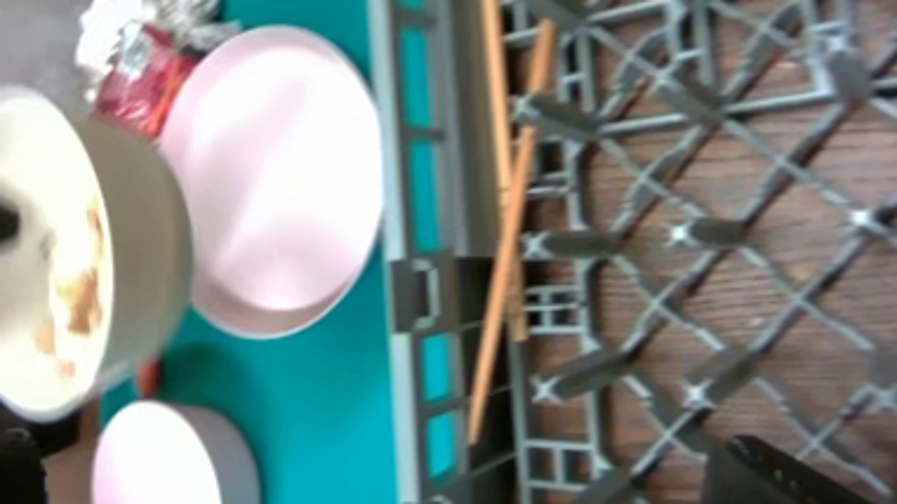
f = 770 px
[request] Does forward motion of 0.089 m put the gripper's fingertips on the near side of the point level with the bowl at <69, 300>? Format: JSON
[reply] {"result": true}
[request] In the frame, are the gripper jaws left or right of the bowl at <69, 300>? Format: JSON
[reply] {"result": "right"}
[request] Left or right: which way does the pale pink plate at <274, 128> travel to reach the bowl at <69, 300> in this shot? Format: JSON
[reply] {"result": "left"}
[request] If someone dragged the pale pink plate at <274, 128> to the bowl at <69, 300>, would that drag bring the object closer to the camera or farther from it? Format: JSON
[reply] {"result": "closer"}
